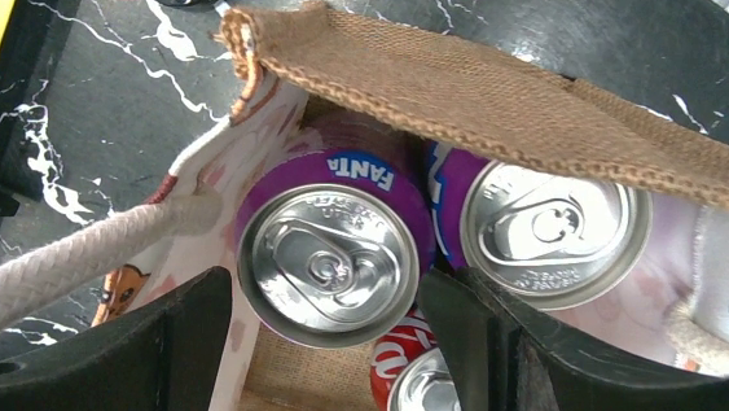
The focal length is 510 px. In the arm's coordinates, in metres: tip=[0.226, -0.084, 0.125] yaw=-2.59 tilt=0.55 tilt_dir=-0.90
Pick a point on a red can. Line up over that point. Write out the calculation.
Red can: pixel (411, 337)
Going straight down, the gripper lands at: (339, 275)
Error right in the image ≈ 0.023 m
Error up in the image ≈ -0.024 m
Image right, in the arm's axes = (cos(yaw), sin(yaw)) = (cos(-2.59), sin(-2.59)) = (-0.852, -0.524)
Image up, in the arm's axes = (-sin(yaw), cos(yaw)) = (0.524, -0.852)
Move = error right × image right + error up × image up = 0.023 × (-0.852, -0.524) + (-0.024) × (0.524, -0.852) = (-0.032, 0.008) m
Target = tip + move = (0.226, -0.084) + (-0.032, 0.008) = (0.194, -0.076) m
Distance to move = √((-0.032)² + 0.008²) = 0.033 m
Lined up already (within 0.02 m)? 0.033 ≥ 0.02, so no
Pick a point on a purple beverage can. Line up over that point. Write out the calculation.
Purple beverage can: pixel (336, 239)
Going straight down, the gripper lands at: (339, 275)
Error right in the image ≈ 0.000 m
Error up in the image ≈ 0.012 m
Image right, in the arm's axes = (cos(yaw), sin(yaw)) = (cos(-2.59), sin(-2.59)) = (-0.852, -0.524)
Image up, in the arm's axes = (-sin(yaw), cos(yaw)) = (0.524, -0.852)
Move = error right × image right + error up × image up = 0.000 × (-0.852, -0.524) + 0.012 × (0.524, -0.852) = (0.006, -0.010) m
Target = tip + move = (0.226, -0.084) + (0.006, -0.010) = (0.232, -0.094) m
Distance to move = √(0.006² + (-0.010)²) = 0.012 m
Lined up already (within 0.02 m)? 0.012 < 0.02, so yes
